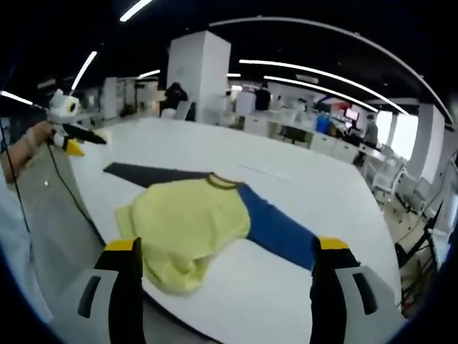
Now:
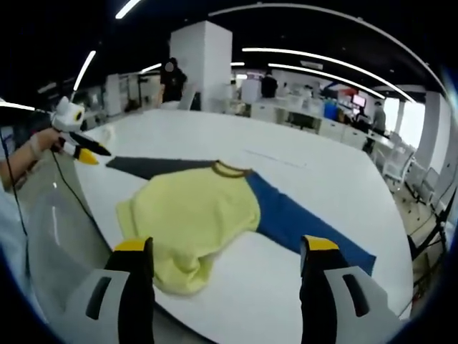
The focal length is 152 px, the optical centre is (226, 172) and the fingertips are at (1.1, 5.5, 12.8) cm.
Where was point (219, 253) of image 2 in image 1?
[213, 257]
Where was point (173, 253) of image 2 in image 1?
[171, 255]
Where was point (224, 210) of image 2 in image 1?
[217, 218]
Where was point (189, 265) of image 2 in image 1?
[186, 267]
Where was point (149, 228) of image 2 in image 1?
[148, 232]
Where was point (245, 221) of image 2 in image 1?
[236, 229]
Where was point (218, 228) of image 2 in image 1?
[212, 234]
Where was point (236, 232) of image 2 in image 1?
[228, 239]
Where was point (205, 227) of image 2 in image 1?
[199, 233]
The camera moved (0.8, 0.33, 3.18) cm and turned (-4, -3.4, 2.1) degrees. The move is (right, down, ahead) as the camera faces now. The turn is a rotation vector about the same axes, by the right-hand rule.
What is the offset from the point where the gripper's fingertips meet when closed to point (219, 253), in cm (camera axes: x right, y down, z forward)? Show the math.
In image 1: (213, 257)
Lens distortion: too large to triangulate
Depth ≈ 24.9 cm
Right of the camera ≈ -1.2 cm
Down from the camera ≈ 14.7 cm
Offset = (right, down, depth) − fingertips = (-1.2, 14.7, 24.9) − (1.1, 5.5, 12.8) = (-2.3, 9.2, 12.1) cm
Between the fingers? no
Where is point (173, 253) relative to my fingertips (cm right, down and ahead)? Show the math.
In image 1: (171, 255)
Lens distortion: noticeable, but triangulation still works here
Corrected for the turn = (171, 255) rotated by (4, 3.4, -2.1) degrees = (185, 242)
Shift in x = 185 − 173 = 12 px
Pixels from centre = 185 − 226 = -41 px
Depth = (focal length × move right − pixels from centre × move ahead) ÷ shift = (152 × 0.8 − (-41) × 3.18) ÷ 12 = (121.6 − (-130.38)) ÷ 12 = 251.98 ÷ 12 = 21.0 cm
Right of the camera ≈ -8.5 cm
Down from the camera ≈ 13.0 cm
Offset = (right, down, depth) − fingertips = (-8.5, 13.0, 21.0) − (1.1, 5.5, 12.8) = (-9.6, 7.5, 8.2) cm
Between the fingers? no
